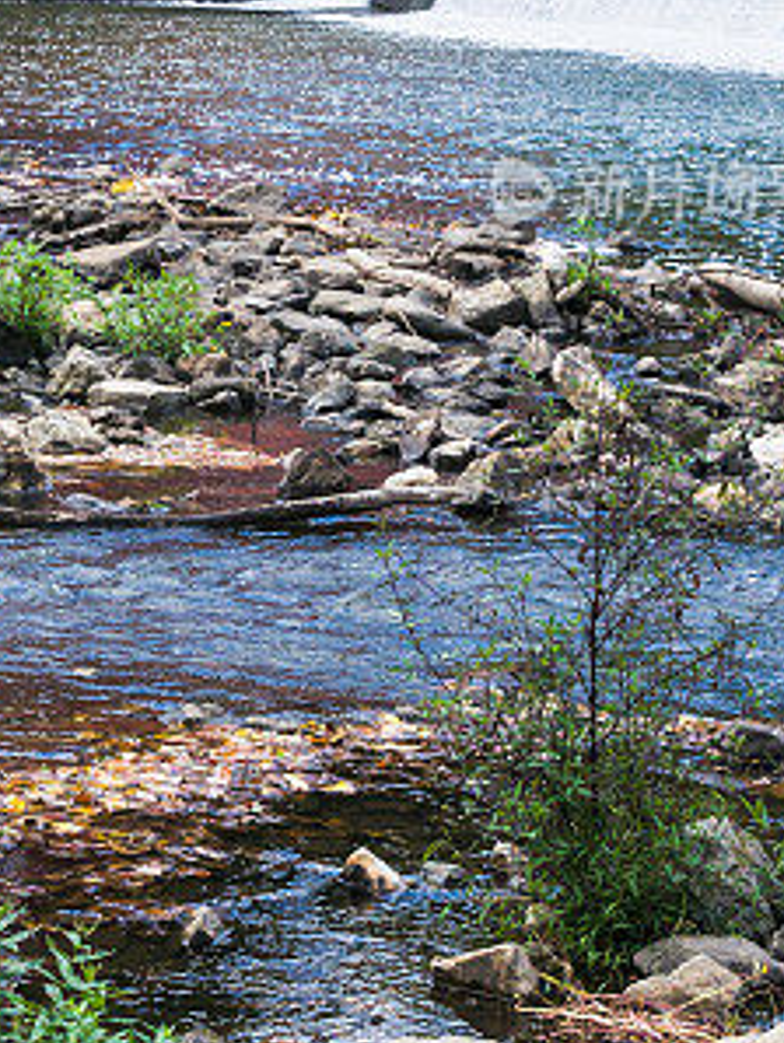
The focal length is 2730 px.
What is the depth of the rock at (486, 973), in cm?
435.5
